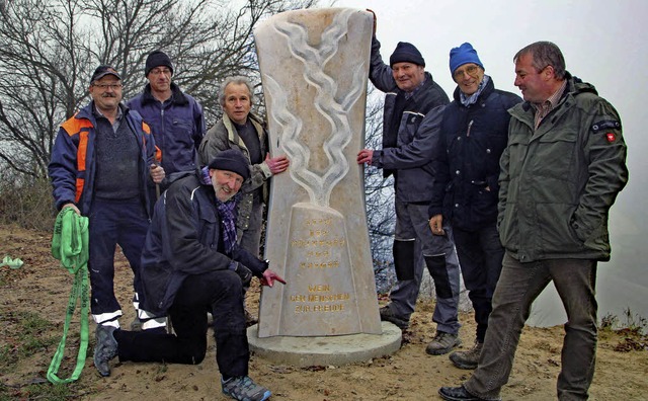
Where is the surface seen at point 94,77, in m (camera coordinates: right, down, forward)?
(-1.61, -0.87, 4.39)

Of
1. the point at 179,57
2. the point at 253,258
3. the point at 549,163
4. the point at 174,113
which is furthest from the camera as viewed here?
the point at 179,57

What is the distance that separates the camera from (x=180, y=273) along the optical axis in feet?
12.4

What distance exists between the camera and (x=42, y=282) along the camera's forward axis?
755cm

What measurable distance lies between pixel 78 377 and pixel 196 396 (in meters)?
0.85

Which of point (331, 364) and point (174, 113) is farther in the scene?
point (174, 113)

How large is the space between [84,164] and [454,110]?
2.57 metres

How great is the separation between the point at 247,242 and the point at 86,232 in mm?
1356

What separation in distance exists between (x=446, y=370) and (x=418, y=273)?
951 millimetres

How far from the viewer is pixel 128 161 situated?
14.8 feet

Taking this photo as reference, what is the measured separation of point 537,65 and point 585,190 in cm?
69

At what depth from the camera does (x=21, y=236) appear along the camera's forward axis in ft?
35.3

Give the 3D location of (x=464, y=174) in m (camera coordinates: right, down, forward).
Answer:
(0.92, -0.17, 4.09)

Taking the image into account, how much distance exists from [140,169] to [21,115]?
13.0 metres

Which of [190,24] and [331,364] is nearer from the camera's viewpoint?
[331,364]

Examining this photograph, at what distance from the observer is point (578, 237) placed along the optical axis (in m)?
3.11

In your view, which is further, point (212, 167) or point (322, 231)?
point (322, 231)

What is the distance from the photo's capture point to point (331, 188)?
458 cm

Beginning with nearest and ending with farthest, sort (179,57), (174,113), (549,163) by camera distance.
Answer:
(549,163), (174,113), (179,57)

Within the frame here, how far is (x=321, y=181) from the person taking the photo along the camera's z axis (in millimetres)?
4574

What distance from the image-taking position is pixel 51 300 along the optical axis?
21.6 ft

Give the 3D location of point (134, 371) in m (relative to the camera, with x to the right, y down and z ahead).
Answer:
(-1.28, 1.15, 4.22)

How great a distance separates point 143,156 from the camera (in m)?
4.56
